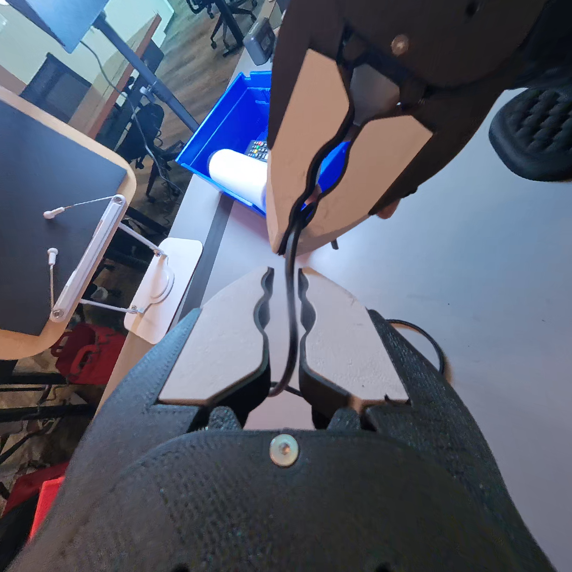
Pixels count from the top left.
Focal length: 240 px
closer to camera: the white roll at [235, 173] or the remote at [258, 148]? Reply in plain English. Of the white roll at [235, 173] and the remote at [258, 148], the shallower in depth is the white roll.
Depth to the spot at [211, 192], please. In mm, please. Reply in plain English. The photo places the spot at [211, 192] at a depth of 562 mm.
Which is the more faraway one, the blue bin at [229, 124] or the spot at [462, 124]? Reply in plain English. Of the blue bin at [229, 124] and the spot at [462, 124], the more distant from the viewpoint is the blue bin at [229, 124].
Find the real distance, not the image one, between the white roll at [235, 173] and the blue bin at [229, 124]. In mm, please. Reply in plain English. Measured in 3D, the distance from the white roll at [235, 173] to the blue bin at [229, 124] is 166 mm.
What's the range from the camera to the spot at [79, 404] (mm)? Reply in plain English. In this image, the depth of the spot at [79, 404] is roughly 1754 mm.
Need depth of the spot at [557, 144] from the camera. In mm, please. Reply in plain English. The spot at [557, 144] is at a depth of 238 mm.
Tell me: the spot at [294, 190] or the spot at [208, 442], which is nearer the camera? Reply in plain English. Between the spot at [294, 190] and the spot at [208, 442], the one that comes first in depth is the spot at [208, 442].
